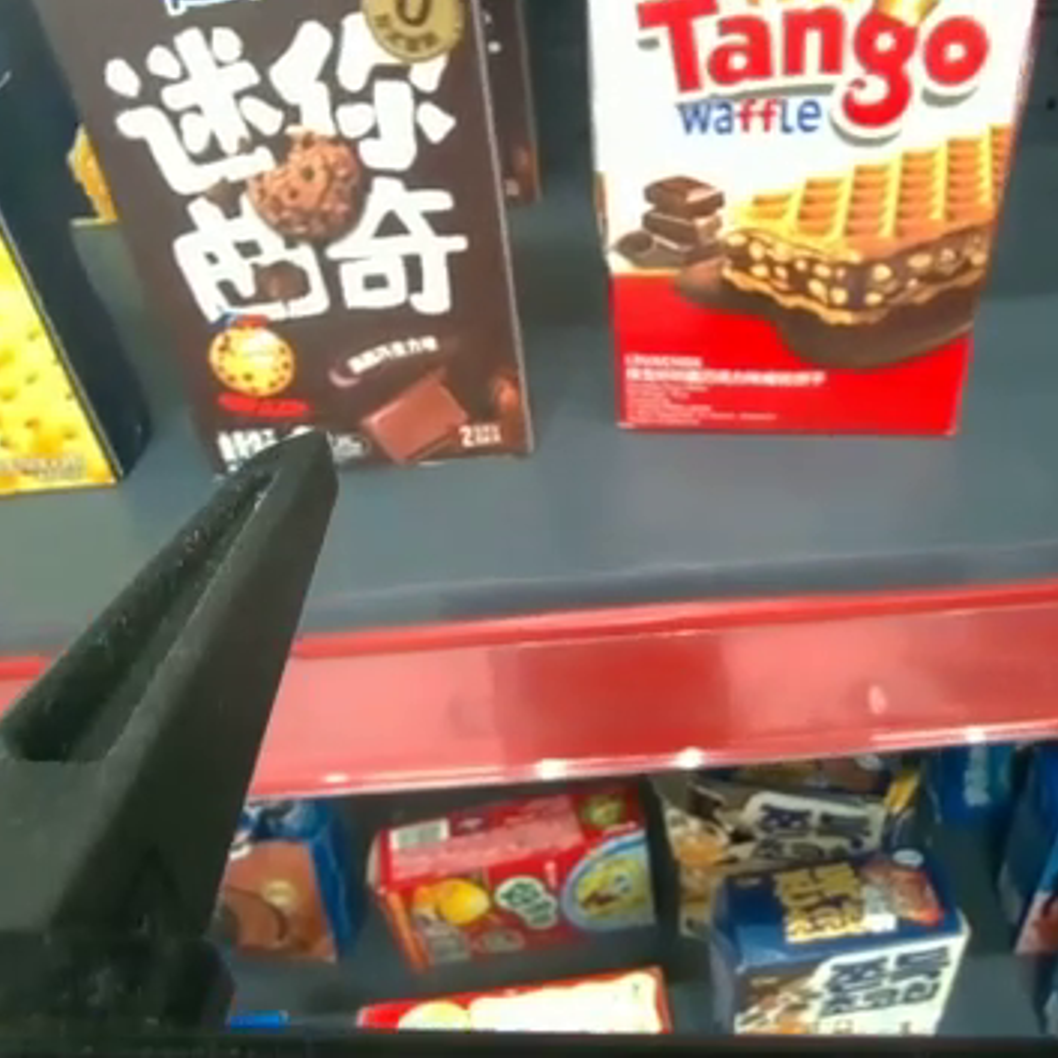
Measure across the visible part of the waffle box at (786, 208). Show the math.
Physical span: about 10.0 cm
Edge pixels: (597, 208), (1002, 208)
Apparent span = 1002 - 597 = 405 px
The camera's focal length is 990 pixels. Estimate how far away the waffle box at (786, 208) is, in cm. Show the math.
Depth = focal length * physical span / apparent span = 990 * 10.0 / 405 = 24.4 cm
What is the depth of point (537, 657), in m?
0.234
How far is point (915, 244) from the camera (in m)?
0.247
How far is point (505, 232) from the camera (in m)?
0.238
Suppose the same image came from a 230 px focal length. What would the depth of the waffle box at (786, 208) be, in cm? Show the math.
Depth = focal length * physical span / apparent span = 230 * 10.0 / 405 = 5.7 cm
